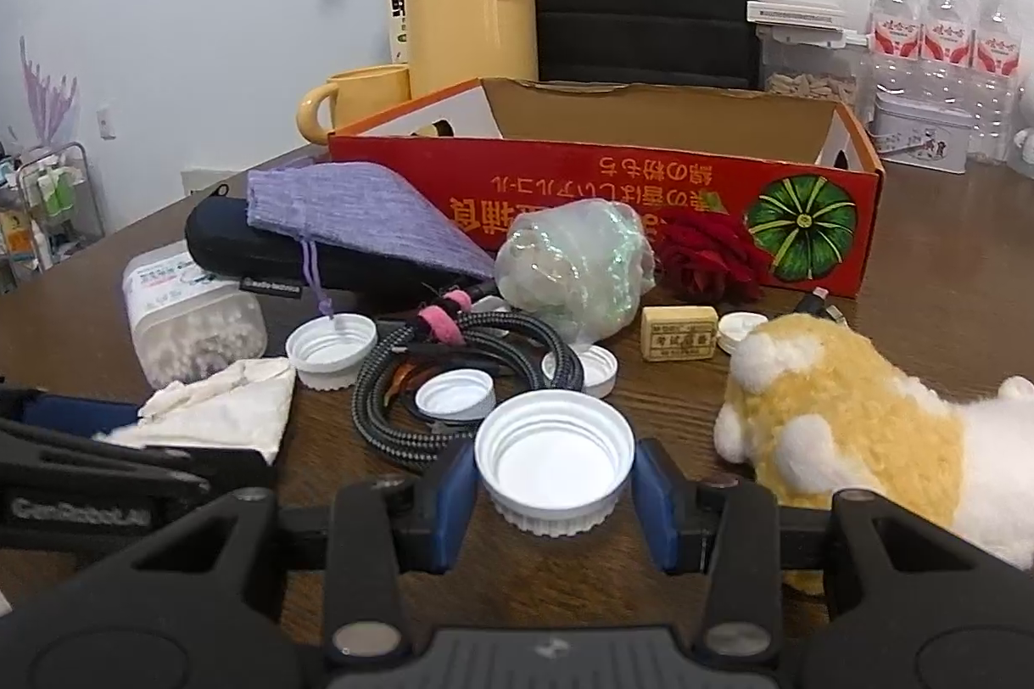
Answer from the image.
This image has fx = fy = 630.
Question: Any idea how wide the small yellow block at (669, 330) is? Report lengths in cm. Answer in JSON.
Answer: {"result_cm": 2}

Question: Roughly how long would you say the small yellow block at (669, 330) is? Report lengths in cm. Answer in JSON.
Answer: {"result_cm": 3}

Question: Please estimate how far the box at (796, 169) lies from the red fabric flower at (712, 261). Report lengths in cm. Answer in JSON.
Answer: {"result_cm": 7}

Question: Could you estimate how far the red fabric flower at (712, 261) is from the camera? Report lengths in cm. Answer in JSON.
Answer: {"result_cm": 29}

